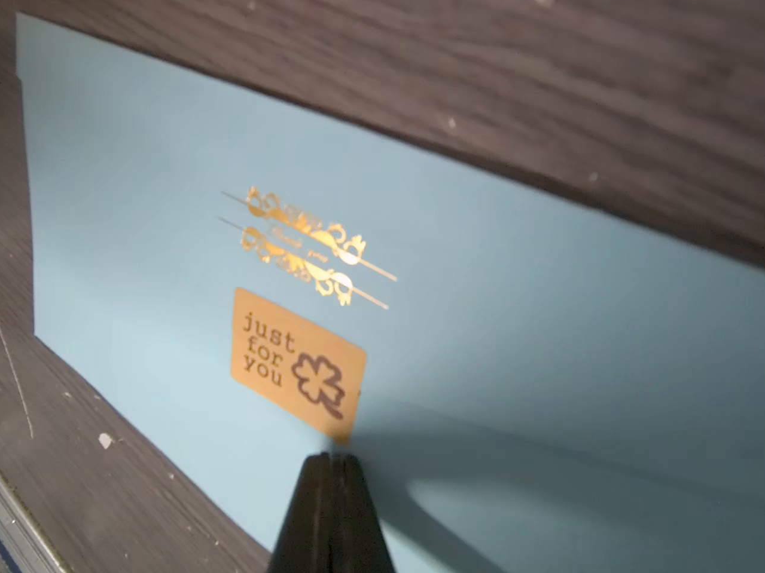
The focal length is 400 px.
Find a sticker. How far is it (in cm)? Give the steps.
Location: (292, 361)
Edge pixels: (233, 333), (358, 400)
Apparent span = √((358 - 233)² + (400 - 333)²) = 142 px
True span ≈ 3.3 cm
Distance from the camera = focal length × true span / apparent span = 400 × 3.3 / 142 = 9.3 cm
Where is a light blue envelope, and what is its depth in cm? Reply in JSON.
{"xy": [643, 421], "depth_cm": 5.8}
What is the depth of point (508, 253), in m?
0.061
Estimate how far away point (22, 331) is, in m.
0.165
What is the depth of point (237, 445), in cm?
10.8
